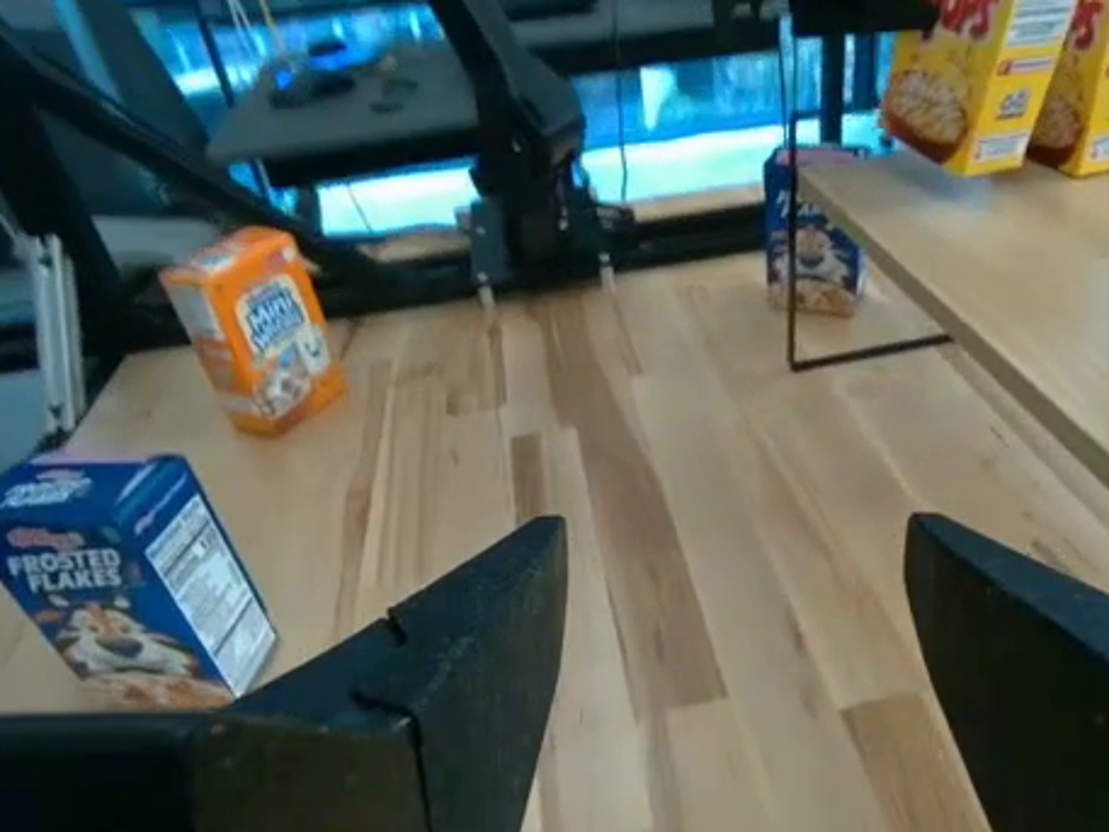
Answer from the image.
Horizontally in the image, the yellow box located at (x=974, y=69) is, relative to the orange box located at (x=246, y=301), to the right.
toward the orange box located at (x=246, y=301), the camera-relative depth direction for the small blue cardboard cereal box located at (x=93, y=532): farther
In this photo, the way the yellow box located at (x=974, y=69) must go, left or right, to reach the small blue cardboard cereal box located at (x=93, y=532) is left.
